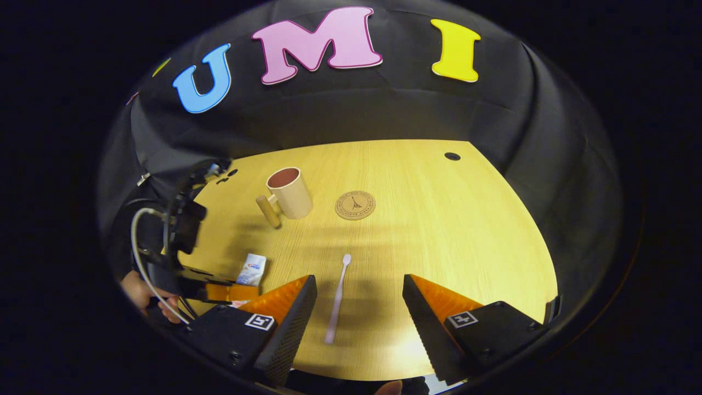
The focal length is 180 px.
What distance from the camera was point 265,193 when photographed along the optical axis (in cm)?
45.2

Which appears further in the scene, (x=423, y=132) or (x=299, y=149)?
(x=299, y=149)

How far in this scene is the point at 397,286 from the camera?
0.766 ft

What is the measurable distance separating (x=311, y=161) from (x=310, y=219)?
0.268m

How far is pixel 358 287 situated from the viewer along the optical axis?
0.242 meters

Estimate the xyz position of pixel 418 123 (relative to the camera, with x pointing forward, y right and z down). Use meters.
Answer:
(0.506, 0.224, -0.301)

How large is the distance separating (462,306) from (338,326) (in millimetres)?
200

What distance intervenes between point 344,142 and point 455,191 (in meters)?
0.426

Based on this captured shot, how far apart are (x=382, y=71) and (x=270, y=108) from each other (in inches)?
14.59

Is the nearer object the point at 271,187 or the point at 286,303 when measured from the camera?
the point at 286,303

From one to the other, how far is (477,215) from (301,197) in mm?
372

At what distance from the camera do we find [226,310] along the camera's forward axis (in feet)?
0.201

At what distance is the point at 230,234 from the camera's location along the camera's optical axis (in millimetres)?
354

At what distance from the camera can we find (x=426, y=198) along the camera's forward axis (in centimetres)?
36.4

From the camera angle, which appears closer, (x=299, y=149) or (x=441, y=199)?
(x=441, y=199)

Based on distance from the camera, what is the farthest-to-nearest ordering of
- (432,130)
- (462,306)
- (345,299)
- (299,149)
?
(299,149) → (432,130) → (345,299) → (462,306)

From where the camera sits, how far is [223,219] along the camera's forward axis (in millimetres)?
399

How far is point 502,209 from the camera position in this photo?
29.7 centimetres

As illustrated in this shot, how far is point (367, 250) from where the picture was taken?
11.42 inches

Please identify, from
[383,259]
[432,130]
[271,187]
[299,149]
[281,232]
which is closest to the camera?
[383,259]

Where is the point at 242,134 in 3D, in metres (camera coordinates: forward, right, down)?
(0.534, -0.421, -0.294)

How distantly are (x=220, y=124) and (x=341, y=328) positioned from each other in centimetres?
78.2

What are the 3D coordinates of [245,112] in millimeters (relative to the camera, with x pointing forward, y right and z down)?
(446, -364, -350)
